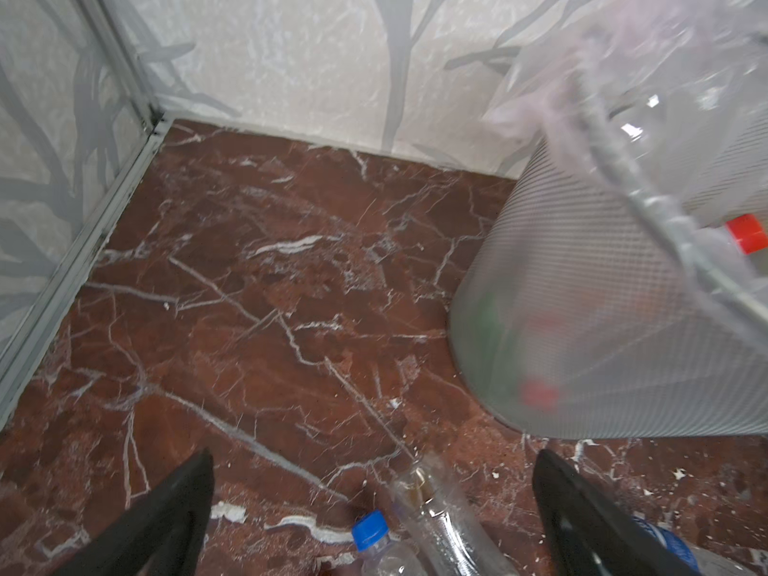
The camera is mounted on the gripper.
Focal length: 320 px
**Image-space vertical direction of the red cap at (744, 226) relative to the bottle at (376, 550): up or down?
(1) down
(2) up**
(2) up

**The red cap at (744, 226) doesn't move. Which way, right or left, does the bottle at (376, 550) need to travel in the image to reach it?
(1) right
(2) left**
(1) right

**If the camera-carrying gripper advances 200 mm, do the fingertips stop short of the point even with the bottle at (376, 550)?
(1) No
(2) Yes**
(1) No

